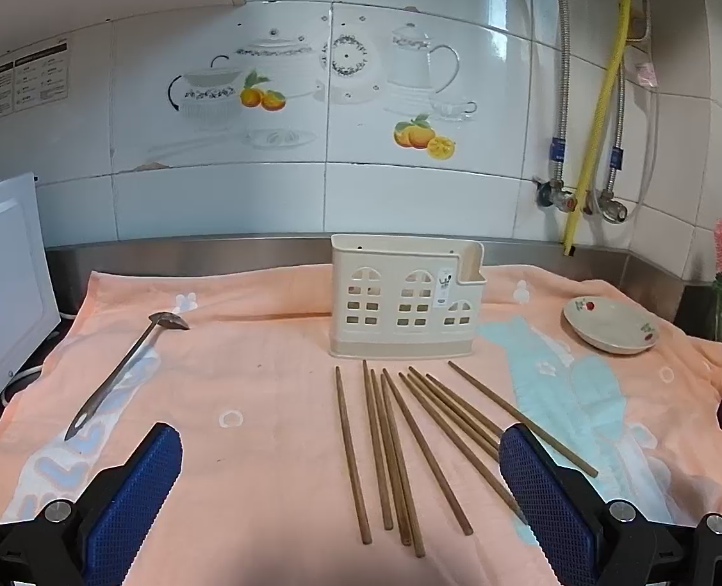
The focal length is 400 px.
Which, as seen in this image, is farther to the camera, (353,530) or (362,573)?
(353,530)

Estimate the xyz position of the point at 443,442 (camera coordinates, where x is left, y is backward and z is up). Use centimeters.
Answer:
(-8.3, -36.6, -14.7)

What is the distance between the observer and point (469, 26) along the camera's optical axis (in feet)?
1.65

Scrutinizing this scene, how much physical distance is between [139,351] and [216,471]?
22.4cm

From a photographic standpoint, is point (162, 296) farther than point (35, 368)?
Yes

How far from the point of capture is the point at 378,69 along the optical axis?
51.4cm

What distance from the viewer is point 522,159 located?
60.8 centimetres

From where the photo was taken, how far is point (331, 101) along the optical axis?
52.2cm

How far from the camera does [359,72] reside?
511 mm

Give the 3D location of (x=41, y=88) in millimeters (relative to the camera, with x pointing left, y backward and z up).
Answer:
(491, -402, 334)

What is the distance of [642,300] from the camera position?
0.67 meters

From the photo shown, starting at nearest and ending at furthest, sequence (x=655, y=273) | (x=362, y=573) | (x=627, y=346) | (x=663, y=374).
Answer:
1. (x=362, y=573)
2. (x=663, y=374)
3. (x=627, y=346)
4. (x=655, y=273)

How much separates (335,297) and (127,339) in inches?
11.02

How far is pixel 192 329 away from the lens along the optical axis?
0.51 m

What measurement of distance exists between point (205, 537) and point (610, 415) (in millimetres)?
458

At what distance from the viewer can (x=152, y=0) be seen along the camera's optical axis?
355 mm

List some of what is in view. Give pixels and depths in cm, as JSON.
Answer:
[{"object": "spoon", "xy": [106, 385], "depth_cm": 37.0}]

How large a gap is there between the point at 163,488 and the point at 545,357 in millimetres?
546
